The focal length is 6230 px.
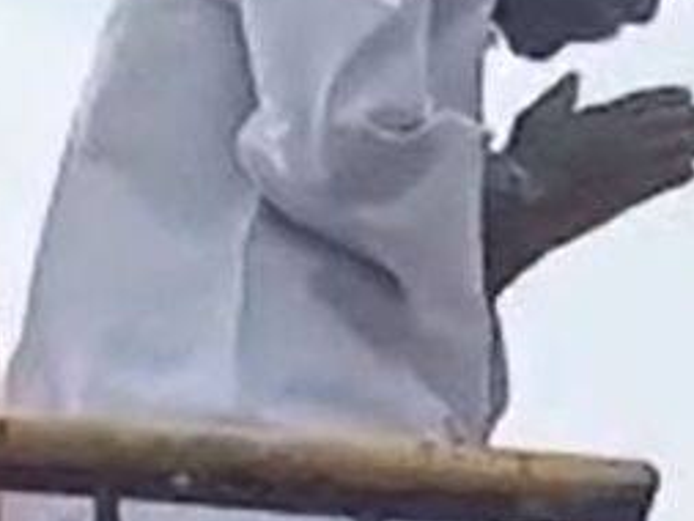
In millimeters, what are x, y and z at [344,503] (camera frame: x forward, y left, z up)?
(5496, 2, -214)

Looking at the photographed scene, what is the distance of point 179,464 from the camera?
18.0 ft

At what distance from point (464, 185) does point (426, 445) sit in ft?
1.32

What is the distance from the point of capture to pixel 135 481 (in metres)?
5.48

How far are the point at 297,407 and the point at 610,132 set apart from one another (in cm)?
51

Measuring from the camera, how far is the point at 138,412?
5787 millimetres

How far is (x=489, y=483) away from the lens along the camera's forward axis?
5.52 metres

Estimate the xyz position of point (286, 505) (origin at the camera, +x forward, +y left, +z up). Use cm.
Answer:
(550, 5, -22)

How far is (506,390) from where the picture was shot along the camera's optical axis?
20.0ft

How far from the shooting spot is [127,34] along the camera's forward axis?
5951mm

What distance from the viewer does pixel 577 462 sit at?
18.2ft

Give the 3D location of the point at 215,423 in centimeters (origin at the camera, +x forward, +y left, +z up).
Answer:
(567, 12, -15)

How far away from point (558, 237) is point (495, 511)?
0.63 meters

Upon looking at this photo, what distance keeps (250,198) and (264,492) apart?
0.48 m

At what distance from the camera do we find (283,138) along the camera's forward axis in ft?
19.1

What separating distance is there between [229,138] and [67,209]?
0.59 ft

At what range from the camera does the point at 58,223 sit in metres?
5.97

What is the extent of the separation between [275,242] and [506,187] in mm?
292
